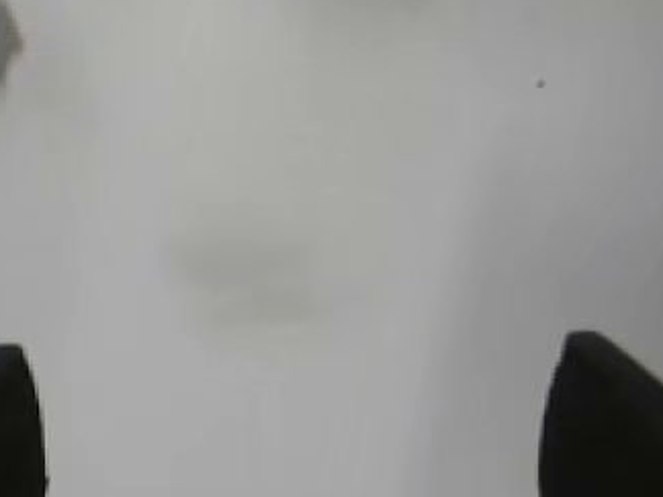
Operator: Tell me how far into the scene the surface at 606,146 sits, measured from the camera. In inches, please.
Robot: 12.1 inches.
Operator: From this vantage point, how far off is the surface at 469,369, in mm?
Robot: 332 millimeters.
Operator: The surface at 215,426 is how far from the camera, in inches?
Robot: 13.9 inches.
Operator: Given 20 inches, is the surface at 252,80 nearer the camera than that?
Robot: Yes.
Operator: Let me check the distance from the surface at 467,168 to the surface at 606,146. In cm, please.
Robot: 4.2 centimeters.
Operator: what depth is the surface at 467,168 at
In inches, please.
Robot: 12.5 inches.
